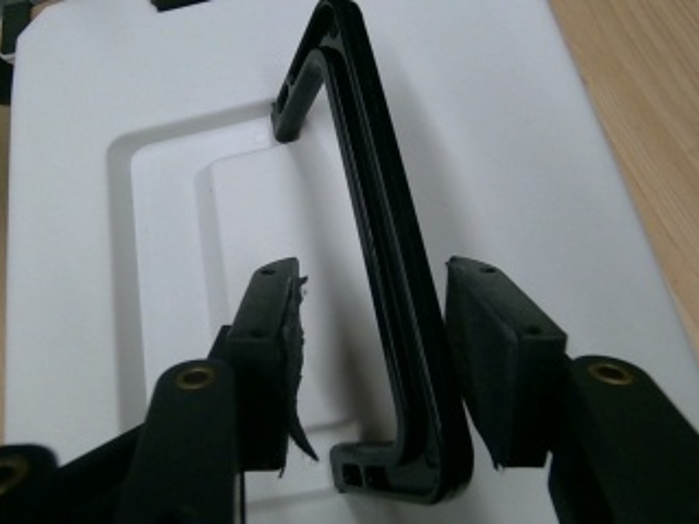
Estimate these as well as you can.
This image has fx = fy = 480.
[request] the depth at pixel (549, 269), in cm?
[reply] 12 centimeters
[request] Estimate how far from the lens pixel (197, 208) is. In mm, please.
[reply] 142 millimeters
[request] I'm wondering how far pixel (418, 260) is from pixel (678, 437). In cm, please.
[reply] 4 centimeters
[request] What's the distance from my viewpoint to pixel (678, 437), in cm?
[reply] 6 centimeters
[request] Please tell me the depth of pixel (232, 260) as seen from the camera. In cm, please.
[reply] 14 centimeters
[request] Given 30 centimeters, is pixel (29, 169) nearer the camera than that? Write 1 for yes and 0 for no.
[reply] 1
